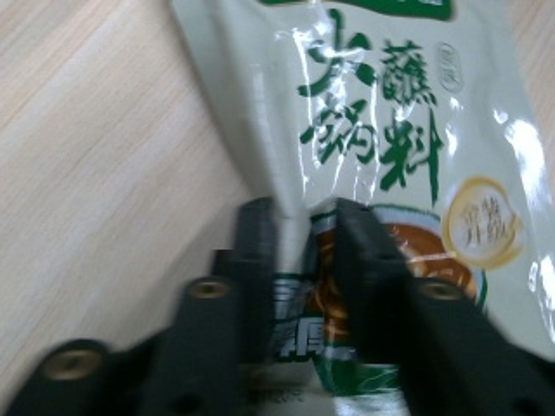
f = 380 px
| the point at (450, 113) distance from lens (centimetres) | 11 |
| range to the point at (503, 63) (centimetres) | 13 |
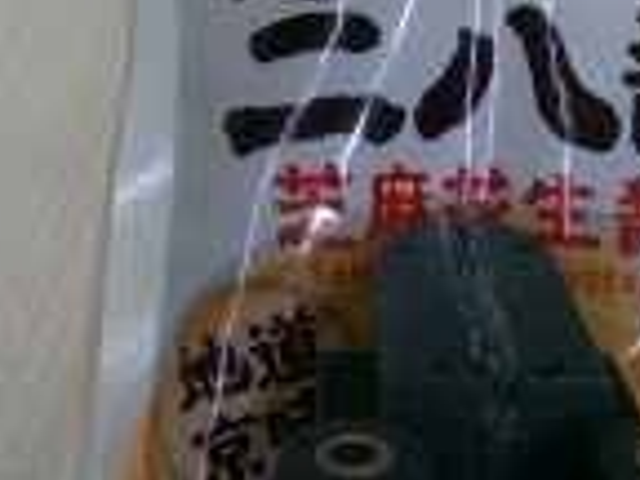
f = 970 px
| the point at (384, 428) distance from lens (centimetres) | 7 |
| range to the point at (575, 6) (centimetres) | 10 |
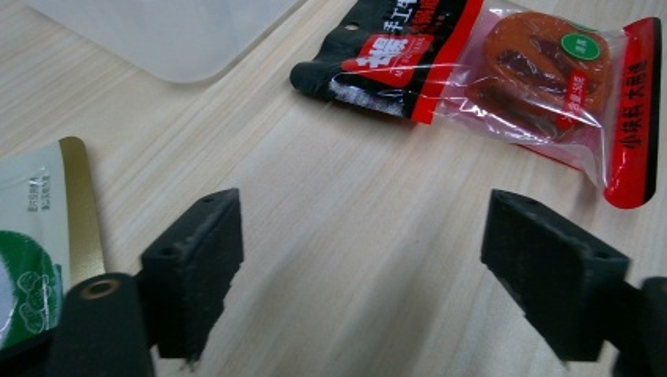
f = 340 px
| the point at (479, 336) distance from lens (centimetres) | 12 |
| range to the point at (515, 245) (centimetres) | 8 |
